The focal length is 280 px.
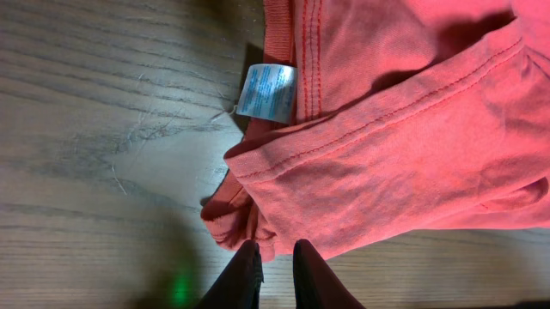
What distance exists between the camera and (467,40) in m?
0.15

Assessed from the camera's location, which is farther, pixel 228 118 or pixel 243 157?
pixel 228 118

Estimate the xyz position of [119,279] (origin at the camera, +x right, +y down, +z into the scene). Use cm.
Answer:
(-12.0, 9.5, 21.1)

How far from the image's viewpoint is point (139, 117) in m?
0.15

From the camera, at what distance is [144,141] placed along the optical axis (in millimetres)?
161

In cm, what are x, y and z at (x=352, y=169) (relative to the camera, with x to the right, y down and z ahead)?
(4.0, 0.8, 14.6)

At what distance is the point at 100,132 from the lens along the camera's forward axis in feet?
0.51

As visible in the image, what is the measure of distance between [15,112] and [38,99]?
0.048ft

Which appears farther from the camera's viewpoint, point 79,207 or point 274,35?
point 79,207

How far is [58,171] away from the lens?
161 mm

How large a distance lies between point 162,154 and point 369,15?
135 mm

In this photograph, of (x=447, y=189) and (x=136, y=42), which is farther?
(x=447, y=189)

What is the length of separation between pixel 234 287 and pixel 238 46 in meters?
0.12

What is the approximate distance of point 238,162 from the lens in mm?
134

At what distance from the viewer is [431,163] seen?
15.8 cm

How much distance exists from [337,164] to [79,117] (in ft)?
0.46

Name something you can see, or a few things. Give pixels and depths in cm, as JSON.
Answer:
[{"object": "white neck tag", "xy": [266, 93], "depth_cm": 14.8}]

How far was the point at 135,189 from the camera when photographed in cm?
17.5
